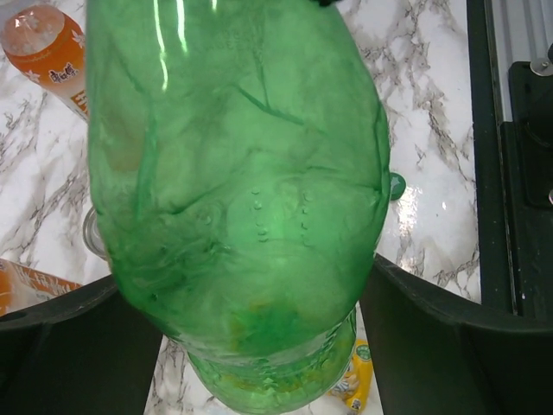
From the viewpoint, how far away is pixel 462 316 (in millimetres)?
76

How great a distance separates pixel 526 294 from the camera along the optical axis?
0.327 meters

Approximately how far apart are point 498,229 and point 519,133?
12.2 centimetres

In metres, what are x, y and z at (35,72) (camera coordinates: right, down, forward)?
(-0.194, -0.111, 0.268)

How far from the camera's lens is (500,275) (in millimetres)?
340

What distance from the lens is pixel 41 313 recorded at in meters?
0.077

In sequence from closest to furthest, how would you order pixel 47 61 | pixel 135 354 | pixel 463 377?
pixel 463 377
pixel 135 354
pixel 47 61

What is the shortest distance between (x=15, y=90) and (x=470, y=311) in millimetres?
623

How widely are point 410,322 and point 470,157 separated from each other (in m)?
0.355

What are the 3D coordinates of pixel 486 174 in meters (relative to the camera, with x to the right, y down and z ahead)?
(0.237, -0.043, 0.382)

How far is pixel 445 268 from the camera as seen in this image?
34.1 centimetres

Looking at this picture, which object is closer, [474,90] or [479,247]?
[479,247]

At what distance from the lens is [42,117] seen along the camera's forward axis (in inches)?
18.17

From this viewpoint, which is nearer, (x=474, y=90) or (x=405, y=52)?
(x=474, y=90)

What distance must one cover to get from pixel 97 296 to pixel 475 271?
13.81 inches

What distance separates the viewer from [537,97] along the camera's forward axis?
405 mm

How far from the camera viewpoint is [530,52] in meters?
0.436

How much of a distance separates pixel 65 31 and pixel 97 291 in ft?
0.877

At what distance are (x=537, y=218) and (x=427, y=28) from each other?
292mm

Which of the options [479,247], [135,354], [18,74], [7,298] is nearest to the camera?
[135,354]

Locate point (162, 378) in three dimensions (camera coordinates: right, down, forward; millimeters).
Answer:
(-111, 160, 322)

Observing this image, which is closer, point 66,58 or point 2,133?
point 66,58

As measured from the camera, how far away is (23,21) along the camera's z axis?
0.812 feet
